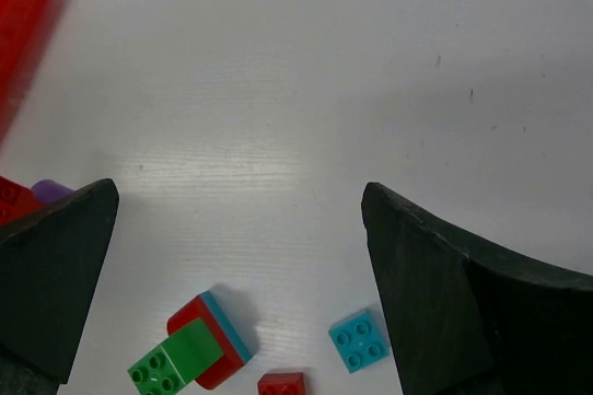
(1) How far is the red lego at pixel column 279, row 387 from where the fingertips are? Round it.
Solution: 9 inches
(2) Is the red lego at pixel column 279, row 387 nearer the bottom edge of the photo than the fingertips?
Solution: yes
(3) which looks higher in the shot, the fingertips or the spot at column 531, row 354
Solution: the fingertips
